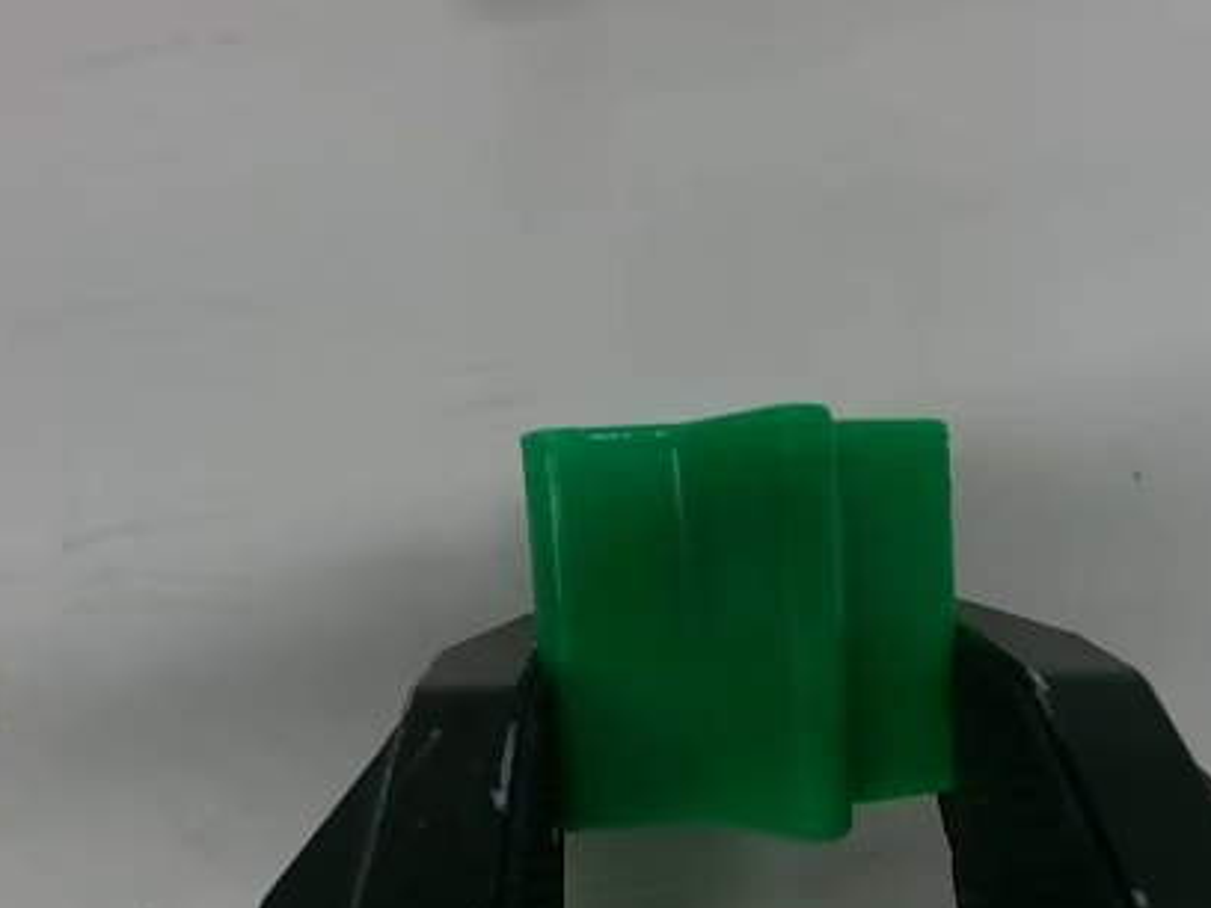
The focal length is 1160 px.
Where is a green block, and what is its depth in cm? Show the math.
Pixel: (746, 568)
Edges: (539, 633), (954, 617)
Apparent span = sqrt((954 - 539)^2 + (633 - 617)^2) = 415 px
Physical span ≈ 3.0 cm
Depth = focal length * physical span / apparent span = 1160 * 3.0 / 415 = 8.4 cm
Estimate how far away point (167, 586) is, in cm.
10.2
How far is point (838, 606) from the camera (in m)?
0.081
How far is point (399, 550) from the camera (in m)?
0.102
